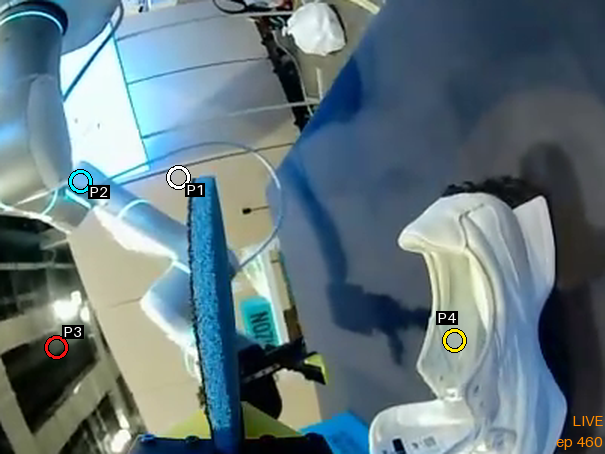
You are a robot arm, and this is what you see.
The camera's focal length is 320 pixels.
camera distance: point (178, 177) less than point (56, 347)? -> Yes.
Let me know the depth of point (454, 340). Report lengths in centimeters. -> About 23.0 cm.
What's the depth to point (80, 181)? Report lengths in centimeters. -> About 51.5 cm.
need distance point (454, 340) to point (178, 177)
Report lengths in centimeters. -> About 205.0 cm.
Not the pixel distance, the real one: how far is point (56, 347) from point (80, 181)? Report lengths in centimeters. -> About 618.1 cm.
